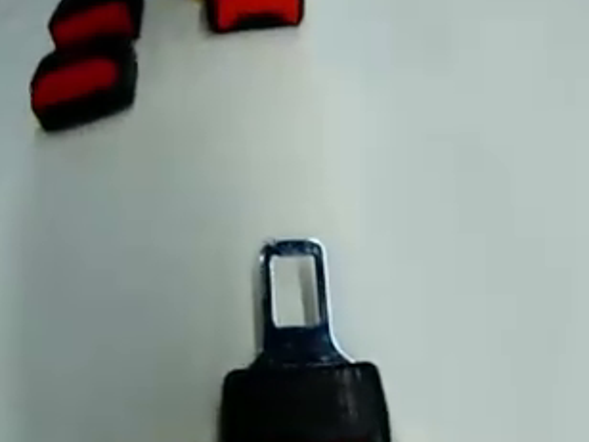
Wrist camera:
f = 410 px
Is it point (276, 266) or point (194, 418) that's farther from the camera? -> Point (276, 266).
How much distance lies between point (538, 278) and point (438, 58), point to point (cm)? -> 12.9 cm.
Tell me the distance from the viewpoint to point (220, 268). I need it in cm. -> 14.9 cm.
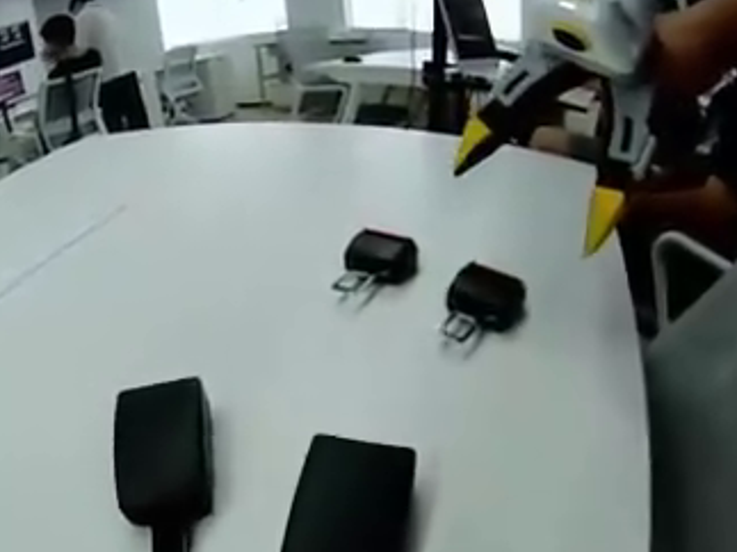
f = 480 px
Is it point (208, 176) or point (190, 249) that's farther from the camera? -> Point (208, 176).
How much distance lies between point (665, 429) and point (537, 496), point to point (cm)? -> 12.3 cm.
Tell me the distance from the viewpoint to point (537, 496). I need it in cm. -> 22.1 cm.
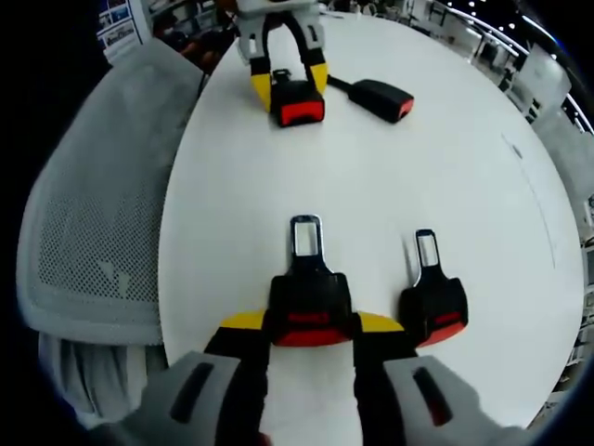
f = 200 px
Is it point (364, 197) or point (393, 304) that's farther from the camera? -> Point (364, 197).
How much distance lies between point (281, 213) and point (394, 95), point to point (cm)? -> 18.7 cm.
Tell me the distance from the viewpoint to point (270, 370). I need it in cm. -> 11.0 cm.
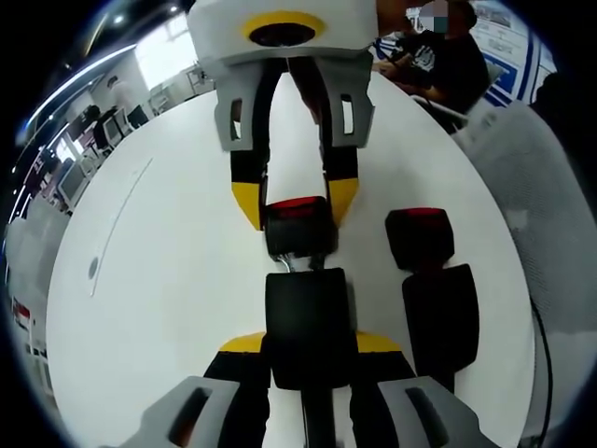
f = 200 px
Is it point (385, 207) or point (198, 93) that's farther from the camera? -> Point (198, 93).
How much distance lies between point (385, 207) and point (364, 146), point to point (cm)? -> 7.6 cm.
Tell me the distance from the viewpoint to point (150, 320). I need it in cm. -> 13.5 cm.
